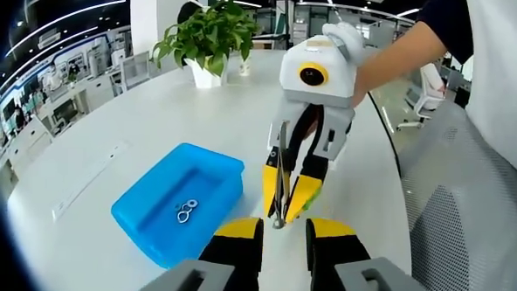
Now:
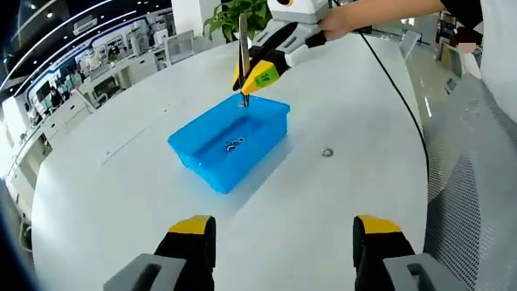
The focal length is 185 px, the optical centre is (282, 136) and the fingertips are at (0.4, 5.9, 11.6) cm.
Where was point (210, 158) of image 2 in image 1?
[157, 231]
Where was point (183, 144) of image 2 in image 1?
[128, 213]
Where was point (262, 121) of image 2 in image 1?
[214, 179]
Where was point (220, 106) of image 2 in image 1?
[164, 160]
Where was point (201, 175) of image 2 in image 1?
[147, 253]
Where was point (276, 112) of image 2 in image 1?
[229, 168]
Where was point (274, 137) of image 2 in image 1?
[229, 201]
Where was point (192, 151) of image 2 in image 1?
[137, 221]
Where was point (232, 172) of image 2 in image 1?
[183, 248]
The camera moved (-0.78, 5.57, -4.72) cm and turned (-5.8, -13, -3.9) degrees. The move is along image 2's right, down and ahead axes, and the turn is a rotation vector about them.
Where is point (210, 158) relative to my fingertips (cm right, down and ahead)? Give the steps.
Same point in image 1: (157, 231)
Lens distortion: too large to triangulate
Depth: about 27.7 cm
Right of the camera: about -11.6 cm
Down from the camera: about 3.6 cm
From the fingertips = (right, down, depth) - fingertips = (-11.6, 3.6, 27.7) - (0.4, 5.9, 11.6) = (-12.0, -2.3, 16.1) cm
Would the fingertips close on that exact spot? no
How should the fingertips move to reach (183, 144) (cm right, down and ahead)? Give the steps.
Same point in image 1: (128, 213)
Lens distortion: too large to triangulate
Depth: about 26.8 cm
Right of the camera: about -16.0 cm
Down from the camera: about 1.4 cm
From the fingertips = (right, down, depth) - fingertips = (-16.0, 1.4, 26.8) - (0.4, 5.9, 11.6) = (-16.4, -4.5, 15.2) cm
Would the fingertips close on that exact spot? no
